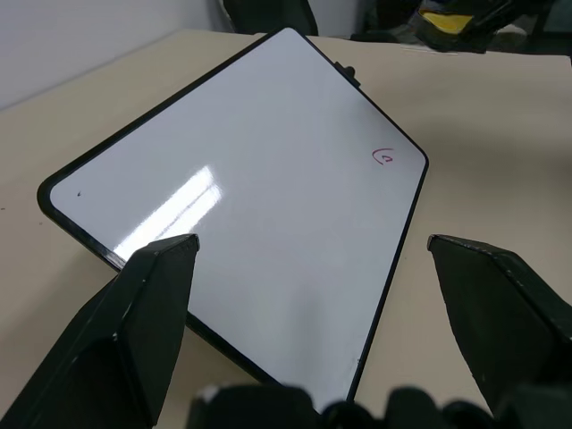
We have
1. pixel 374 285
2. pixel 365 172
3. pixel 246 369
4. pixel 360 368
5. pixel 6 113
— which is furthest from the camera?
pixel 6 113

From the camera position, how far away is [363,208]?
268mm

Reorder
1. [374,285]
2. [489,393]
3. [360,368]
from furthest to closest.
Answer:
[374,285]
[360,368]
[489,393]

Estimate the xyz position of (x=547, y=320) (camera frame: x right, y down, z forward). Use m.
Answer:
(0.045, 0.018, 0.061)

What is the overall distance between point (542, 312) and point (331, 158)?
0.22 m

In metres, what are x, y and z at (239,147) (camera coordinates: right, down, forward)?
(-0.030, -0.045, 0.229)

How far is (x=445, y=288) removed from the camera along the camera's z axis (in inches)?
3.75

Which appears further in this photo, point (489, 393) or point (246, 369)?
point (246, 369)

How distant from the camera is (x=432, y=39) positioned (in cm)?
28.6

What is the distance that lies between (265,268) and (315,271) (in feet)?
0.11

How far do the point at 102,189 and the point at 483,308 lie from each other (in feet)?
0.53

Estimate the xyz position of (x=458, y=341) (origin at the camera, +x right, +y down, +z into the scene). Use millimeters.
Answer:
(43, 31, 86)

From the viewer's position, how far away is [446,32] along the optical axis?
0.28m

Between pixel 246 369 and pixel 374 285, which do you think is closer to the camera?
pixel 246 369

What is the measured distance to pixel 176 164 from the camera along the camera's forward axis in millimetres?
196

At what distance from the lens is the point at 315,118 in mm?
287

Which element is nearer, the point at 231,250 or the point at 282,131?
the point at 231,250

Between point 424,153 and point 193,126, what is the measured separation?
236 mm

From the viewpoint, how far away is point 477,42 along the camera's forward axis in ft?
0.93

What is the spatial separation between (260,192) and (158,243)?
13.6 centimetres

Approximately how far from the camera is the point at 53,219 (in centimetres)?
15.0

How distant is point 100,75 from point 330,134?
52.1 cm

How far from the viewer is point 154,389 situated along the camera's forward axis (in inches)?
2.73
